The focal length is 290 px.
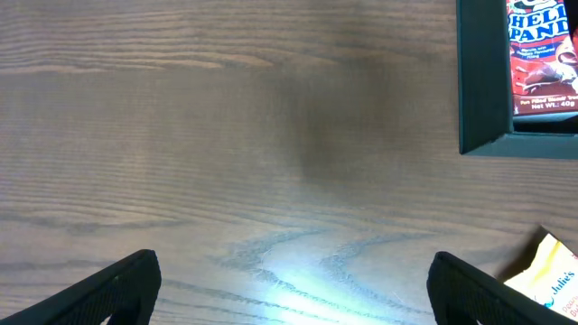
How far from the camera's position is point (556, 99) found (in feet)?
0.77

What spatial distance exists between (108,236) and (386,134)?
32.7 cm

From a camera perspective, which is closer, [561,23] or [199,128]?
[561,23]

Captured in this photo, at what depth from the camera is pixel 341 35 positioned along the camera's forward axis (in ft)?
1.08

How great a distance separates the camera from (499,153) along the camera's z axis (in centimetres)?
27.4

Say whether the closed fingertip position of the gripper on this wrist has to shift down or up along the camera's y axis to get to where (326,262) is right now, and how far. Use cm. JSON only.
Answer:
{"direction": "down", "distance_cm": 6.6}

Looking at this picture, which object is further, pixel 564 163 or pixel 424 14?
pixel 424 14

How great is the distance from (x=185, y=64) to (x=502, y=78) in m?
0.32

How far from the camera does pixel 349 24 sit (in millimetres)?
329

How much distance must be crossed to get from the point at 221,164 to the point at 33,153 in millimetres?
248

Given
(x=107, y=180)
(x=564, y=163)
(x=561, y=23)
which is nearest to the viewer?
(x=561, y=23)

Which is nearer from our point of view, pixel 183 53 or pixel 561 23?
pixel 561 23

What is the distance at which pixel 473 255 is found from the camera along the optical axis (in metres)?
0.28

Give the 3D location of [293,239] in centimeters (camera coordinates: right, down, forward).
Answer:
(0.2, 7.9, 30.1)

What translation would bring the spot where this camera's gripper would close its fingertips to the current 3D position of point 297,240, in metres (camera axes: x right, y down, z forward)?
(0.007, 0.046, 0.205)

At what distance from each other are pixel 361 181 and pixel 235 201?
0.14 m

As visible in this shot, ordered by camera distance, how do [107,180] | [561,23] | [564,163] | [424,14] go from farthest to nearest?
1. [107,180]
2. [424,14]
3. [564,163]
4. [561,23]

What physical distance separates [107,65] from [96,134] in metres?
0.09

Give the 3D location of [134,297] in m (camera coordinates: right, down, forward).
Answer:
(-0.045, 0.039, 0.083)

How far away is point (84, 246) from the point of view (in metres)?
0.33

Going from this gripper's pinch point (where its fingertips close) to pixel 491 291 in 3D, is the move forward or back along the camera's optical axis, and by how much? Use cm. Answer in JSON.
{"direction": "back", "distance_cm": 2.9}

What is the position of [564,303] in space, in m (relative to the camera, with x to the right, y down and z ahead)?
(0.227, 0.117, 0.243)

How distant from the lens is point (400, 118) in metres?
0.30

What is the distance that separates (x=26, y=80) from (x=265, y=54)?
32.0 centimetres

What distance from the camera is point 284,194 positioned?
0.31 meters

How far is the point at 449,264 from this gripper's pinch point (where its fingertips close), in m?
0.05

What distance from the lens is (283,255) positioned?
0.983 feet
